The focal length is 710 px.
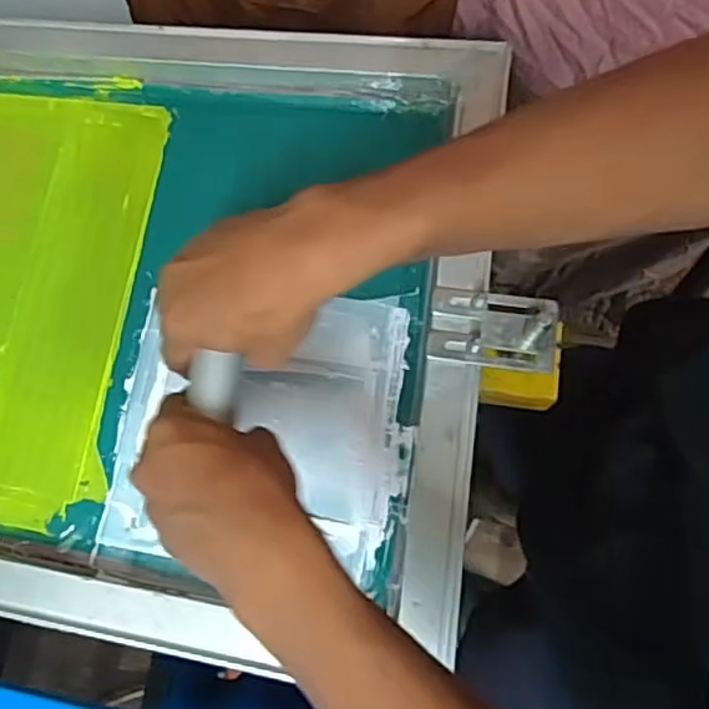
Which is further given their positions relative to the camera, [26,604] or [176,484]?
[26,604]

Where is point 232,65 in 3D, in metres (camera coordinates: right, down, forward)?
(-0.098, -0.228, 0.551)

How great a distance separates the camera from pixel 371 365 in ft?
1.68

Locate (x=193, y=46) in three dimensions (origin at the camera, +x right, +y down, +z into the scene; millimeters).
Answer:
(-131, -248, 557)

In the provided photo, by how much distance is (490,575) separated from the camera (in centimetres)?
128.5

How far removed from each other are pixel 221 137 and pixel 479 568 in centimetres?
96.4

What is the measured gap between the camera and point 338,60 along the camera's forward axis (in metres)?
0.56

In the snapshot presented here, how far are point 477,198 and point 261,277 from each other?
100 millimetres

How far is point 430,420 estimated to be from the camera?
0.48 metres

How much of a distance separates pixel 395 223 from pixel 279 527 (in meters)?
0.14

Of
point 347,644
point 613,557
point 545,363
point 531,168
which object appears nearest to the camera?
point 347,644

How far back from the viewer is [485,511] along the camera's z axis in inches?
50.45

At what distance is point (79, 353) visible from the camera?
20.00 inches

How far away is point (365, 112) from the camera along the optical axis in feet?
1.89

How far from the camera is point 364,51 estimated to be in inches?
21.89

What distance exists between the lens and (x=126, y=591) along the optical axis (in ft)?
1.44

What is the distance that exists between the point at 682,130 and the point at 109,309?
15.19 inches

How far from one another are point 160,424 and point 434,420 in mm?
200

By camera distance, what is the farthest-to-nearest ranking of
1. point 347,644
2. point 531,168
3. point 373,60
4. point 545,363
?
point 373,60, point 545,363, point 531,168, point 347,644

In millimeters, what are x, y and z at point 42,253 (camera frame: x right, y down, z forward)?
(-247, -80, 529)

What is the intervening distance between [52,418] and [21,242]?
147mm

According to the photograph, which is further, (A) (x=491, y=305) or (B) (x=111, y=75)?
(B) (x=111, y=75)

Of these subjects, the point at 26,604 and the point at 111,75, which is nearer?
the point at 26,604
